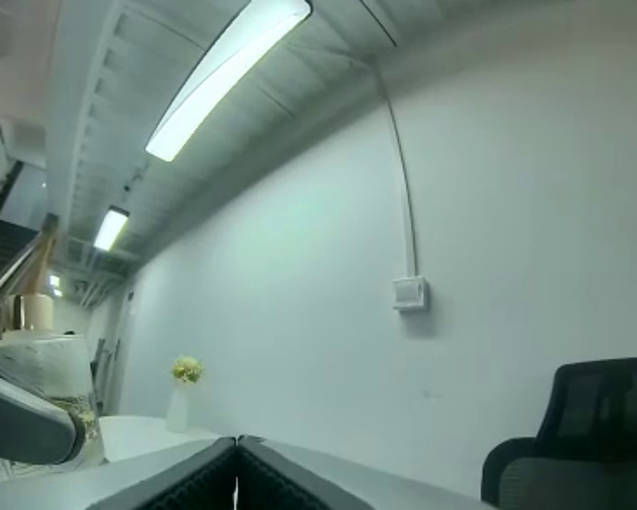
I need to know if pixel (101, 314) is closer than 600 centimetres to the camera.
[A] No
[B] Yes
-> B
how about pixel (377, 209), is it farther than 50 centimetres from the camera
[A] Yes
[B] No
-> A
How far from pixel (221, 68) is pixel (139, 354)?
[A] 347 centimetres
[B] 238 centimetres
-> B
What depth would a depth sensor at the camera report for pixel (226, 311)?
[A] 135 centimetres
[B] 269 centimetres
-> A
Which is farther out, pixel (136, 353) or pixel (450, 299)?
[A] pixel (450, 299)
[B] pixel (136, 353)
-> B
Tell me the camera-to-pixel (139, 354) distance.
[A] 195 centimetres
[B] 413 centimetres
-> A
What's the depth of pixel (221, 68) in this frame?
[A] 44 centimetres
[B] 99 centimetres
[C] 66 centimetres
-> B
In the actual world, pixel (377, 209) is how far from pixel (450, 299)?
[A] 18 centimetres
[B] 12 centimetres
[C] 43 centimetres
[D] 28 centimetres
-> C
